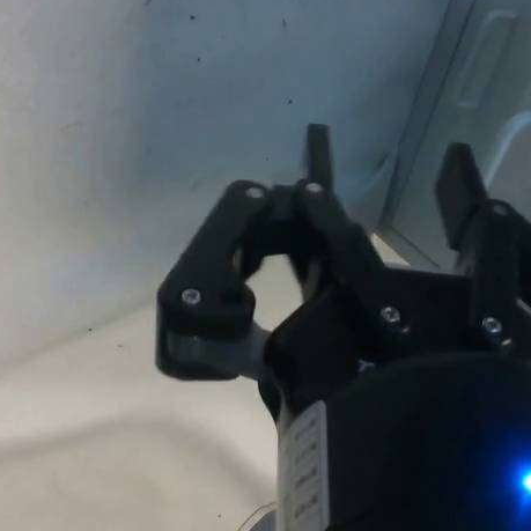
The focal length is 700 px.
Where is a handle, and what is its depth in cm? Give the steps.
Position in the image: (502, 21)
Endpoints: (461, 108), (504, 11)
Span in pixels = √((504 - 461)² + (108 - 11)²) = 106 px
Real span ≈ 7.1 cm
Depth = focal length × real span / span in pixels = 700 × 7.1 / 106 = 46.9 cm
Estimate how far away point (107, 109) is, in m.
0.409
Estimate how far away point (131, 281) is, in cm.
49.4
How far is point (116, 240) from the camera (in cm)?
46.6
